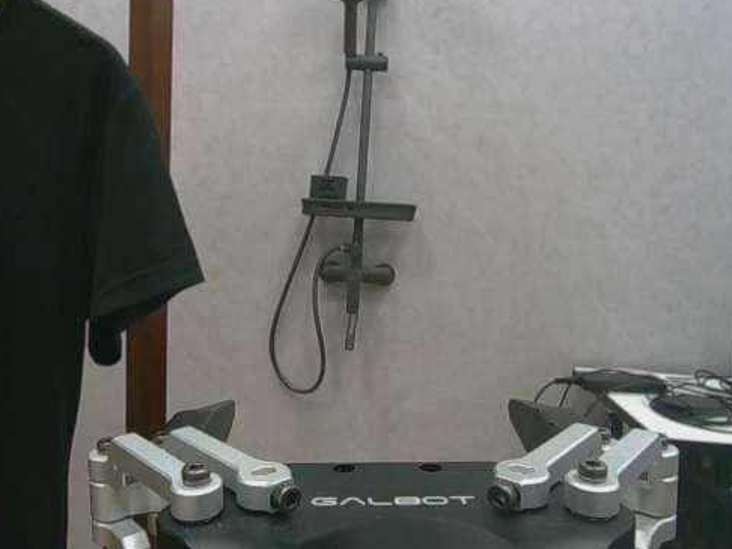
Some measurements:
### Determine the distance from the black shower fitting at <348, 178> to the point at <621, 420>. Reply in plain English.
The distance separating the black shower fitting at <348, 178> and the point at <621, 420> is roughly 0.85 meters.

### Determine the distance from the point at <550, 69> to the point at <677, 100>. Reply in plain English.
The distance separating the point at <550, 69> and the point at <677, 100> is roughly 0.32 meters.

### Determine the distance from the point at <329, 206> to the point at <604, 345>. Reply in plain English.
The distance separating the point at <329, 206> and the point at <604, 345> is roughly 0.79 meters.

